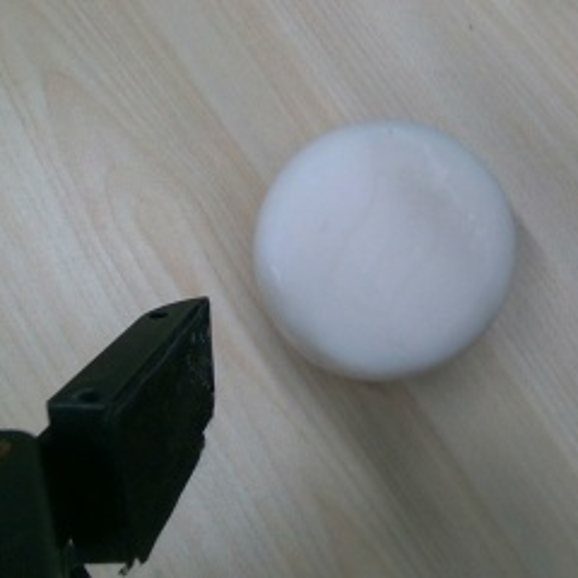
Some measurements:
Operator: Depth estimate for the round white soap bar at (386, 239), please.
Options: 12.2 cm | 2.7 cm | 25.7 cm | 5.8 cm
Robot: 12.2 cm
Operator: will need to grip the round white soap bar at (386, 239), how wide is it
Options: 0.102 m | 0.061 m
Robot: 0.061 m
